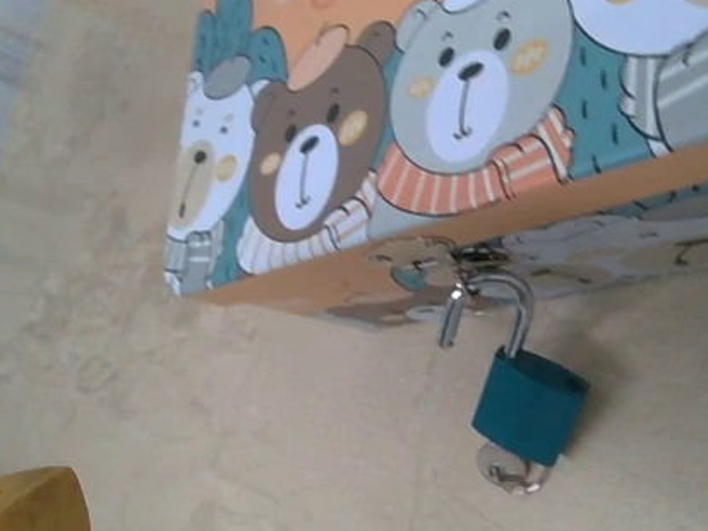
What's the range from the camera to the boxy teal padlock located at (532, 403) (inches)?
6.4 inches

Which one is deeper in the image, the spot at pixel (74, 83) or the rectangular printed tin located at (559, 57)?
The spot at pixel (74, 83)

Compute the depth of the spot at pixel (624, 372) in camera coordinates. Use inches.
6.6 inches

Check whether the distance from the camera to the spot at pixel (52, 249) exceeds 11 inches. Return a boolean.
True

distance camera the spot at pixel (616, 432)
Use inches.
6.5 inches

